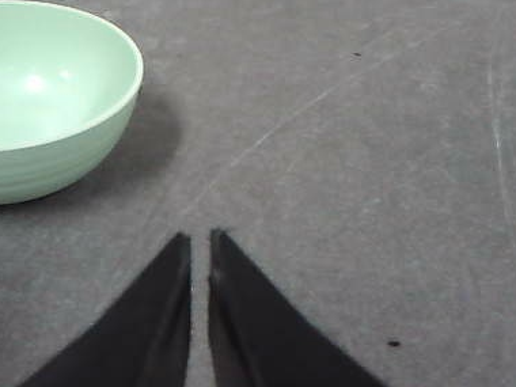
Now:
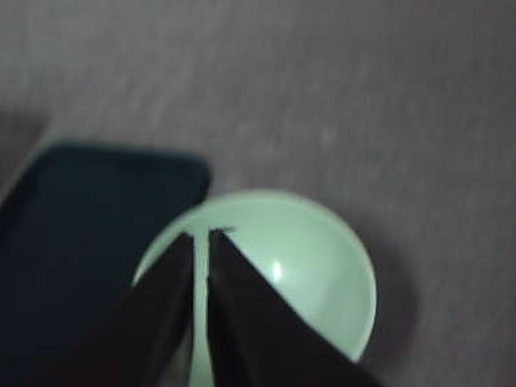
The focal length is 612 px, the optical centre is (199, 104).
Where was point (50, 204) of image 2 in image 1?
out of view
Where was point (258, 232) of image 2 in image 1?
[18, 49]
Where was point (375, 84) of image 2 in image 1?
out of view
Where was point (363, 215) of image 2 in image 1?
hidden
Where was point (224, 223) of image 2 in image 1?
out of view
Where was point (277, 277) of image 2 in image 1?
[34, 101]
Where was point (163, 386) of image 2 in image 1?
on the gripper
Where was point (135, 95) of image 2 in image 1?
out of view
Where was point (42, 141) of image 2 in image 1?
out of view
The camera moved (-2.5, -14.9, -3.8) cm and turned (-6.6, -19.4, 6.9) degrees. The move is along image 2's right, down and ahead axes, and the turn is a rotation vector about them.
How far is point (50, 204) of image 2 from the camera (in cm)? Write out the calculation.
Match in image 1: out of view, so can't triangulate
Estimated depth ≈ 49.5 cm
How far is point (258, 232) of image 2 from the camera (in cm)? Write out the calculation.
Match in image 1: (18, 49)
Lens distortion: small
Corrected for the turn = (18, 49) rotated by (6.6, 19.4, -6.9) degrees = (220, -10)
Shift in y = -10 - 232 = -242 px
Pixels from centre = -10 - 104 = -114 px
Depth = (focal length · move down - pixels from centre · move ahead) / shift = (612 · (-14.9) - (-114) · (-3.8)) / (-242) = (-9118.8 - 433.2) / (-242) = -9552 / (-242) = 39.5 cm
